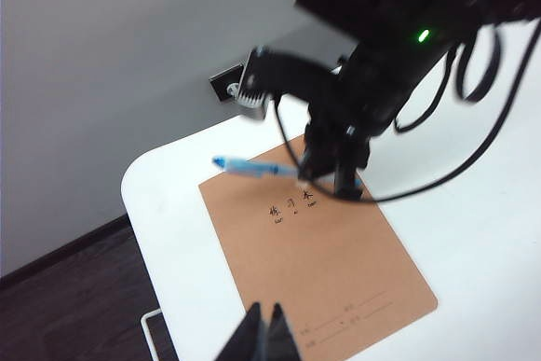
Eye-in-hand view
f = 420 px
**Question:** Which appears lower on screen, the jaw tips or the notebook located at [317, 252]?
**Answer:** The jaw tips are lower in the photo.

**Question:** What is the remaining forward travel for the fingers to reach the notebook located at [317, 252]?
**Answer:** That'd be 28.5 centimetres.

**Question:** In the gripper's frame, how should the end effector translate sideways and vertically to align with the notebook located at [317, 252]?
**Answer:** It's 1.9 centimetres right and 24.2 centimetres down.

